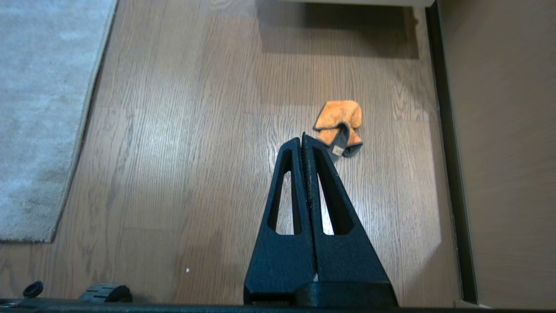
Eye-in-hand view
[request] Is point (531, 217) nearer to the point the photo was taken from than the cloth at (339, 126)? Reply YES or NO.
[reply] YES
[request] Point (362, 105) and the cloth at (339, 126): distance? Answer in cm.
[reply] 12.0 cm
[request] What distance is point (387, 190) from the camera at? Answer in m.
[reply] 0.665 m
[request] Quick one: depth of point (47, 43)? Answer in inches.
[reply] 29.8 in
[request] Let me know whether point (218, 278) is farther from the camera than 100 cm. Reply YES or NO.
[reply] NO
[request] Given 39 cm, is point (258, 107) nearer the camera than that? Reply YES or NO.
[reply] NO
